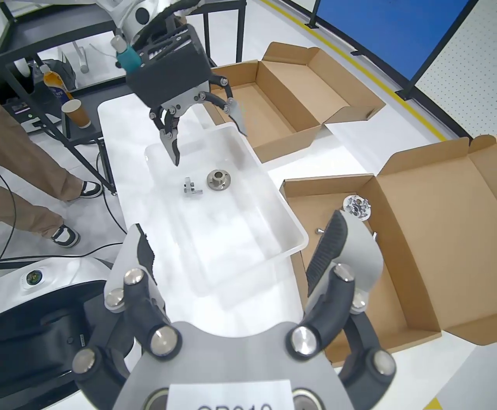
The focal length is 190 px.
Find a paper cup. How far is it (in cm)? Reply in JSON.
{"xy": [73, 108], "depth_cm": 69.2}
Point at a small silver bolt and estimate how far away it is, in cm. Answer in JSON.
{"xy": [133, 275], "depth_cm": 8.0}
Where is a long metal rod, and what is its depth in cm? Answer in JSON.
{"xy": [52, 127], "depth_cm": 65.4}
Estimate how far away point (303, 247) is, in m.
0.30
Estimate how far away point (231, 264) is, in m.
0.37
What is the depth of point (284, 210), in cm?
34.1
